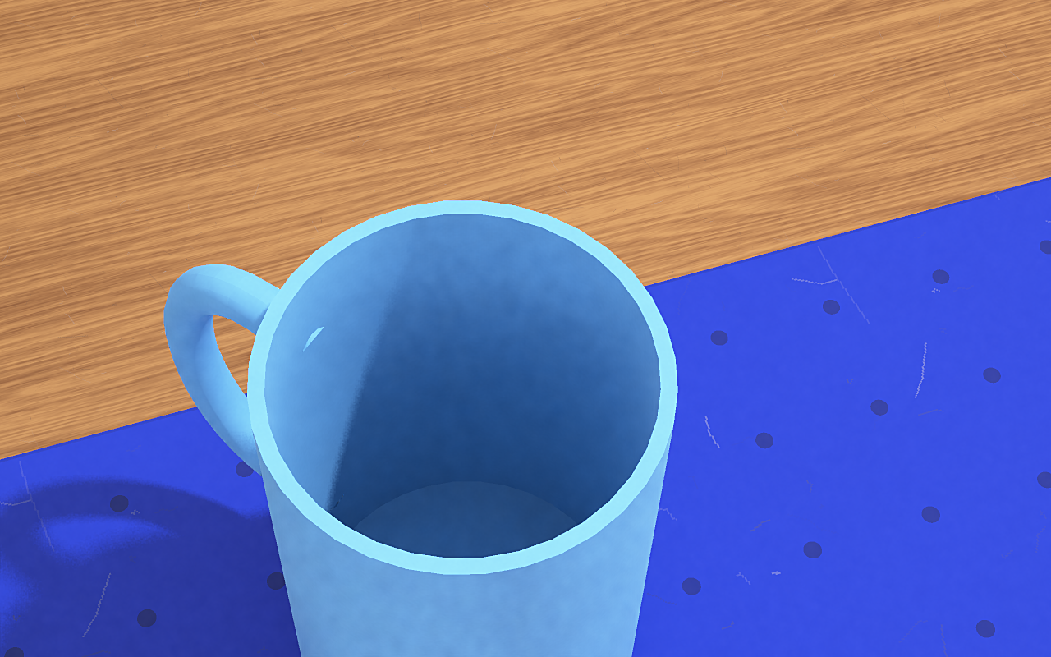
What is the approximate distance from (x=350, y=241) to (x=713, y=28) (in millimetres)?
1366

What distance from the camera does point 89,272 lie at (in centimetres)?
153.5

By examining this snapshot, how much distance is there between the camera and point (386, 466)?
0.43 meters

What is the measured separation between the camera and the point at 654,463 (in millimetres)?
328

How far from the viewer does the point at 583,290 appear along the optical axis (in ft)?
1.19

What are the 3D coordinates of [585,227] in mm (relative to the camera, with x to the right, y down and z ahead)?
(49, -83, 1566)

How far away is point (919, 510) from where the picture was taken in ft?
1.48

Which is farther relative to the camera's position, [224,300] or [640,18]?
[640,18]

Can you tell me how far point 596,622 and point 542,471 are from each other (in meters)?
0.08

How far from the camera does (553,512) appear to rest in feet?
1.46

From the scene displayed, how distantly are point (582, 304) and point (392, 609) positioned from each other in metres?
0.07

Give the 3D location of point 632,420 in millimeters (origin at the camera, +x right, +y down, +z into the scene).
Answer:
(21, 18, 375)

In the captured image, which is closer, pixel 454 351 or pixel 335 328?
pixel 335 328

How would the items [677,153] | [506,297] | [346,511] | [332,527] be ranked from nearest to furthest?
1. [332,527]
2. [506,297]
3. [346,511]
4. [677,153]

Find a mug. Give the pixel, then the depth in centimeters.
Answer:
(447, 431), 42.7 centimeters

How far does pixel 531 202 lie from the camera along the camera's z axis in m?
1.58

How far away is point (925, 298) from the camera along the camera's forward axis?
482 mm

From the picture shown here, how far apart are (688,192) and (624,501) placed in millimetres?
1276
